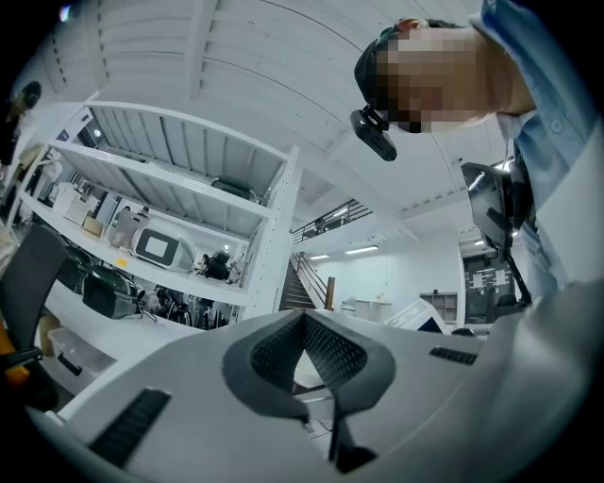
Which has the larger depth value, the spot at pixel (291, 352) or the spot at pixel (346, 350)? the spot at pixel (291, 352)
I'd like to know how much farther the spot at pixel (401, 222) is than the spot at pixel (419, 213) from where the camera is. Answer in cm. about 33 cm
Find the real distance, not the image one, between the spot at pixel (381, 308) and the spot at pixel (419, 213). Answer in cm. about 237 cm
